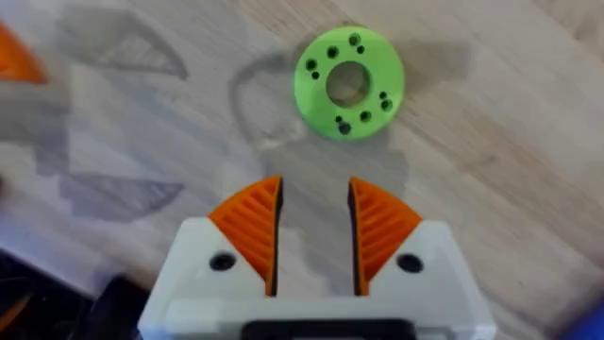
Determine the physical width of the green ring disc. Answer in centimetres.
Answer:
8.7 cm
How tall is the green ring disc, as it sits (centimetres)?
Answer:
1.9 cm
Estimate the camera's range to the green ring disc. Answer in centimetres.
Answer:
27.2 cm
